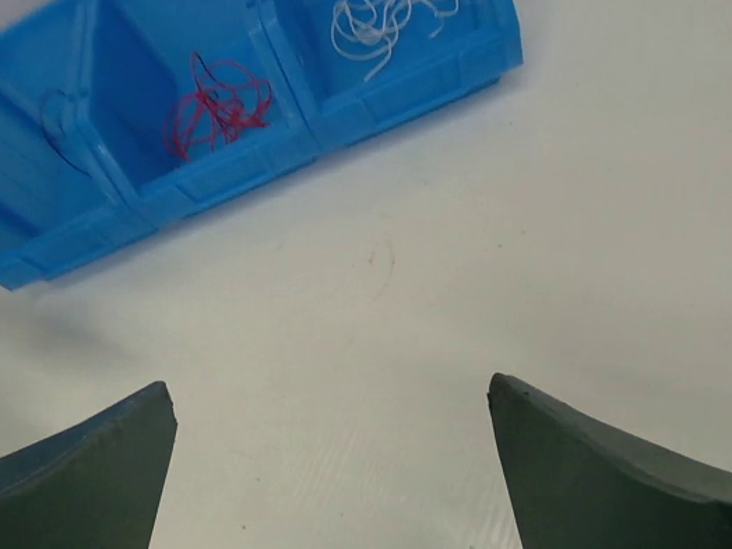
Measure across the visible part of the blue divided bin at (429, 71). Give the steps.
Physical size ≈ 15.8 cm
Edges: (282, 67), (514, 67)
Size in pixels = 514 - 282 = 232 px
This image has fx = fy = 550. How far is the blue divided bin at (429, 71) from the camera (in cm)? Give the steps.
Distance = focal length · physical size / size in pixels = 550 · 15.8 / 232 = 37.5 cm
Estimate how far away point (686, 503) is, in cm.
6.7
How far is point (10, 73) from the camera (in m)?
0.529
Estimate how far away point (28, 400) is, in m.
0.446
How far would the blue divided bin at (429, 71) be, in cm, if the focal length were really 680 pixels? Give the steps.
Distance = focal length · physical size / size in pixels = 680 · 15.8 / 232 = 46.3 cm
